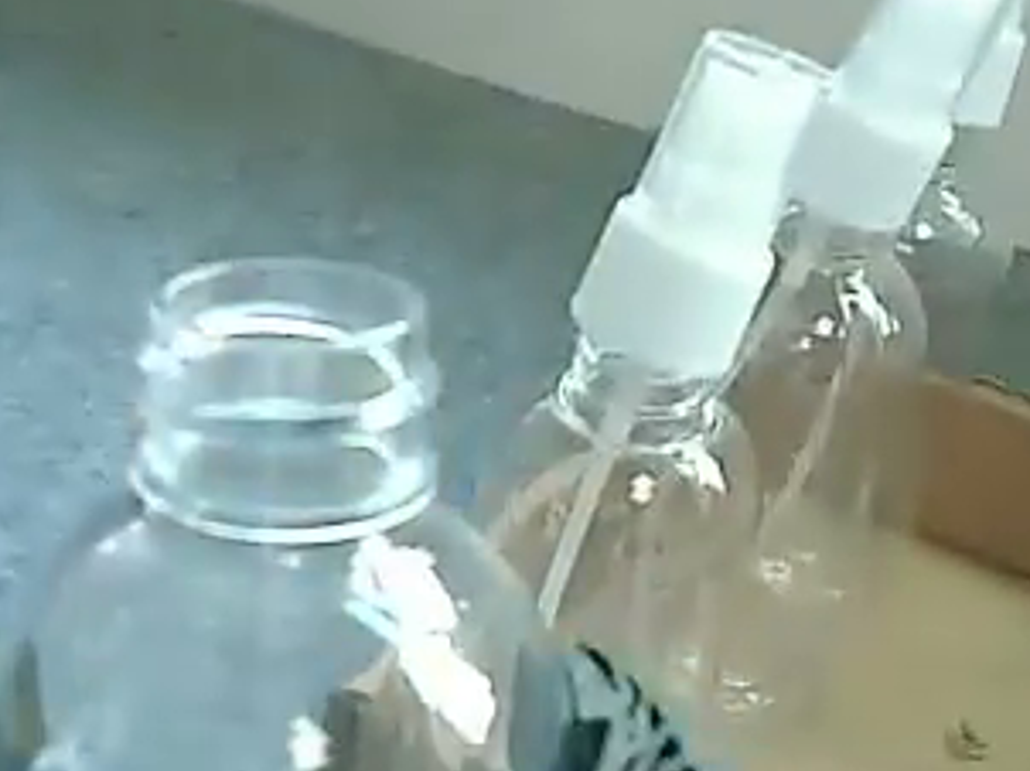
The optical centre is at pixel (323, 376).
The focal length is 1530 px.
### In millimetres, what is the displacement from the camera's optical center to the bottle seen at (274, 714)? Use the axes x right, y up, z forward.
(-3, -23, 105)

